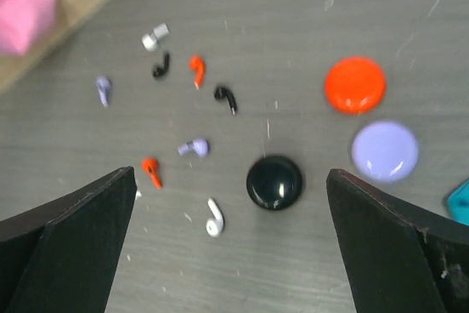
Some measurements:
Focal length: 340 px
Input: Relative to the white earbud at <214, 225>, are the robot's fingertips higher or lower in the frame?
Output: Higher
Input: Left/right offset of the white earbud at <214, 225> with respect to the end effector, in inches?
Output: Left 0.6 inches
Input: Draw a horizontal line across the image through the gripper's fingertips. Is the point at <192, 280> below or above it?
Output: Below
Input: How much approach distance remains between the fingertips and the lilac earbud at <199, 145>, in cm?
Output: 11.7 centimetres
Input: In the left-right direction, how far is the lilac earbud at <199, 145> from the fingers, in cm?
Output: Left 3.2 centimetres
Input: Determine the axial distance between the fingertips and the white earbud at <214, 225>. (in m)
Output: 0.048 metres
